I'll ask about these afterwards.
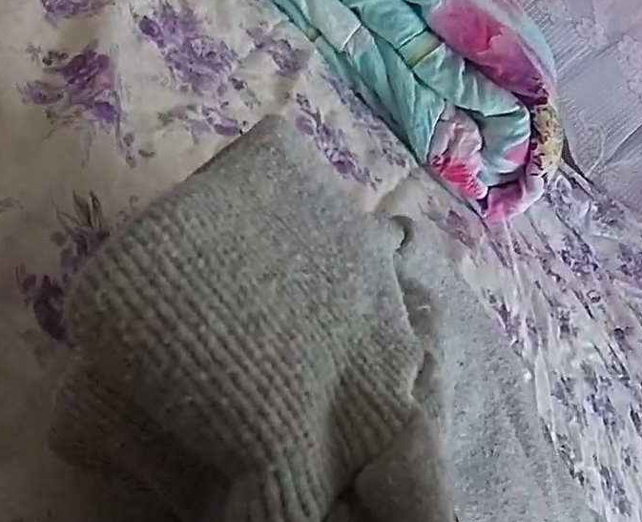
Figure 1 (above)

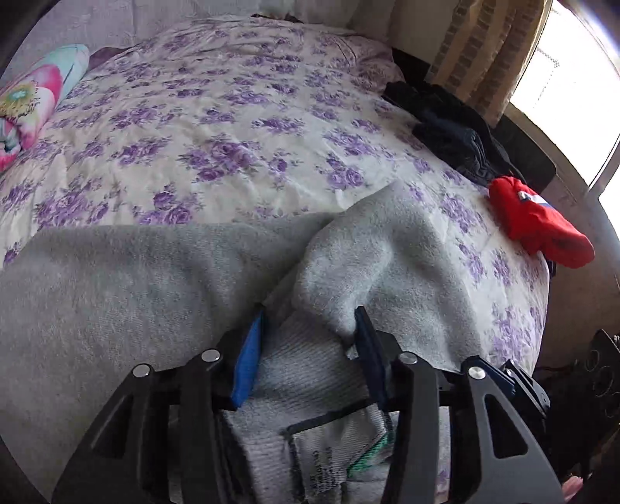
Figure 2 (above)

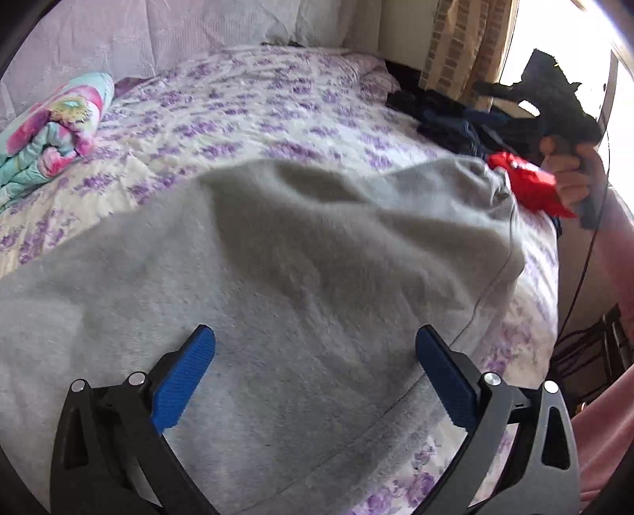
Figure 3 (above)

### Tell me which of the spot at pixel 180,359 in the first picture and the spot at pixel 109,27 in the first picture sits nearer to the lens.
The spot at pixel 180,359 in the first picture is closer to the camera.

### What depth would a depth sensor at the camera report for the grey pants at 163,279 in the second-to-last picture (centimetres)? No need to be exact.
It's 10 cm away.

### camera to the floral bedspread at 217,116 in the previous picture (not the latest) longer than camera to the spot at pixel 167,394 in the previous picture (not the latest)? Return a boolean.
true

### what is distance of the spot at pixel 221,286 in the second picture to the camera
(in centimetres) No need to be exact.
I'd say 11 cm.

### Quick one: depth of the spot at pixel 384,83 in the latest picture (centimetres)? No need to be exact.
Maybe 68 cm.

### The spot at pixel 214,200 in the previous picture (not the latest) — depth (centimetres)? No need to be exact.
Depth: 16 cm.

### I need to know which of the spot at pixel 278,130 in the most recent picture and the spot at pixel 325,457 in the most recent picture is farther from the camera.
The spot at pixel 278,130 in the most recent picture is the farther one.

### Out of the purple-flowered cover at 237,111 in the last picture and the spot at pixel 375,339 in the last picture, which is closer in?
The spot at pixel 375,339 in the last picture is the nearer one.

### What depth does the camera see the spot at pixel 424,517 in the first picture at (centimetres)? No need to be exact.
8 cm, roughly.

